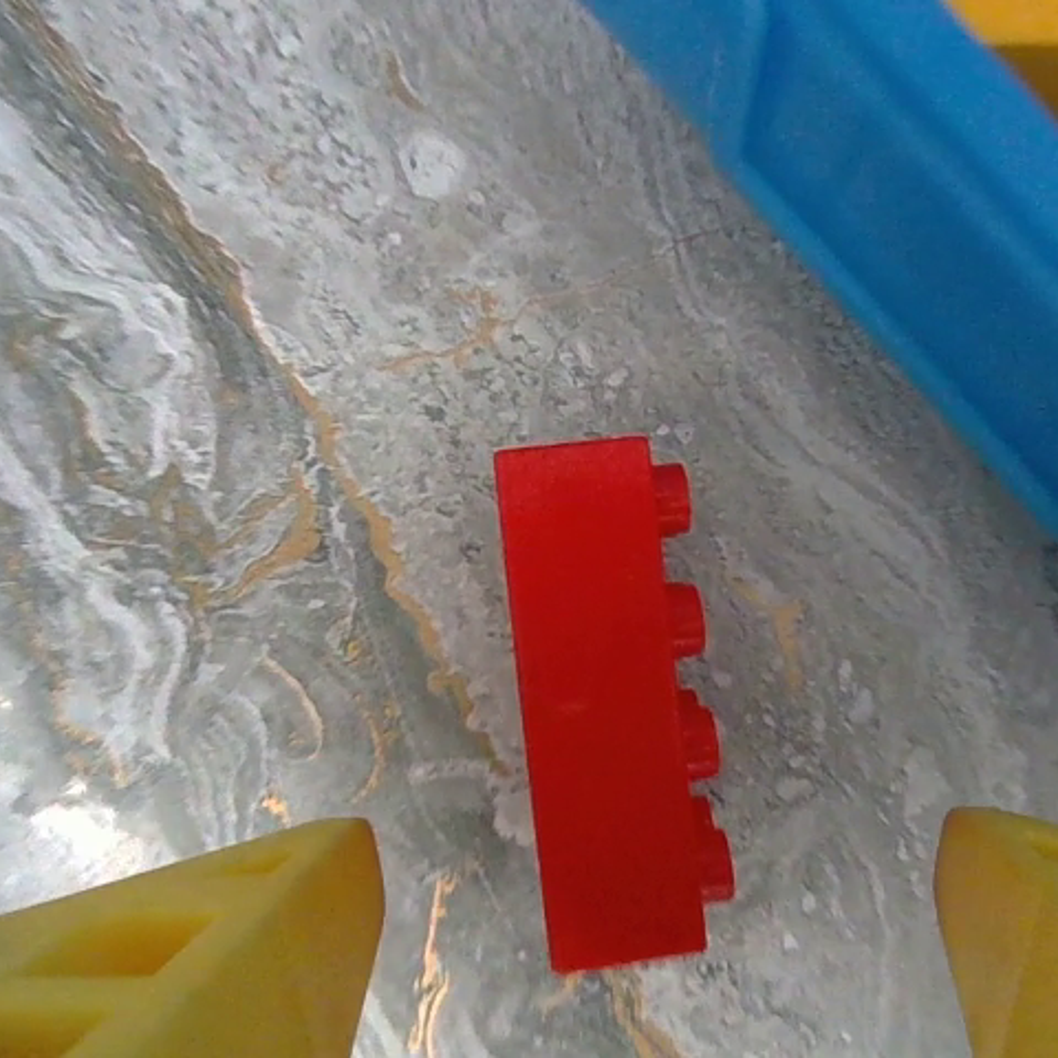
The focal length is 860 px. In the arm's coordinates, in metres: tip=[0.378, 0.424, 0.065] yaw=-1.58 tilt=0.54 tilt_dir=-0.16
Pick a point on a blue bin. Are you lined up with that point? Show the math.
Blue bin: at (997, 263)
Going straight down, the gripper lands at: (652, 830)
Gap right in the image ≈ 0.036 m
Gap up in the image ≈ 0.062 m
Image right, in the arm's axes = (cos(yaw), sin(yaw)) = (cos(-1.58), sin(-1.58)) = (-0.009, -1.000)
Image up, in the arm's axes = (-sin(yaw), cos(yaw)) = (1.000, -0.009)
Move = gap right × image right + gap up × image up = 0.036 × (-0.009, -1.000) + 0.062 × (1.000, -0.009) = (0.062, -0.037) m
Target = tip + move = (0.378, 0.424) + (0.062, -0.037) = (0.440, 0.387) m
Distance to move = √(0.062² + (-0.037)²) = 0.072 m
Lined up (within 0.02 m)? 0.072 ≥ 0.02, so no
